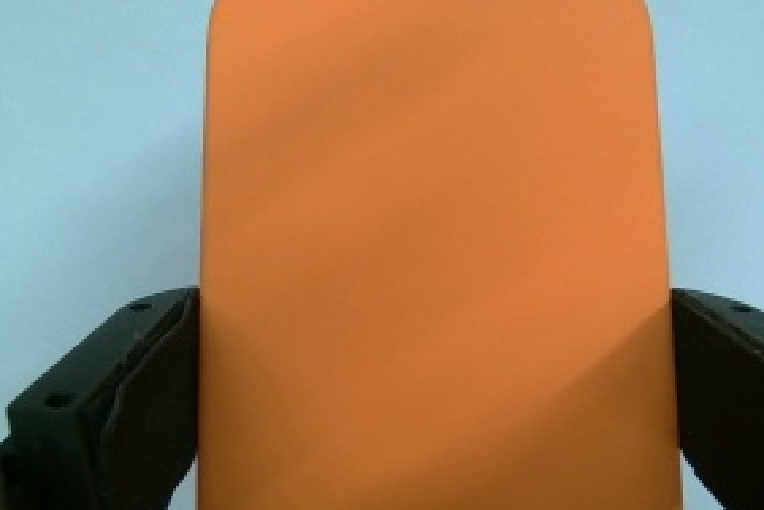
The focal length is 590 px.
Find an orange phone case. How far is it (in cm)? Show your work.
Position in the image: (440, 505)
Endpoints: (204, 322), (667, 322)
Span in the image = 667 - 204 = 463 px
Actual span ~ 6.8 cm
Depth = focal length * actual span / span in the image = 590 * 6.8 / 463 = 8.7 cm
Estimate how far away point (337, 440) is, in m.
0.083
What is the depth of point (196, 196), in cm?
18.9
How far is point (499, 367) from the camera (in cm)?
8.5
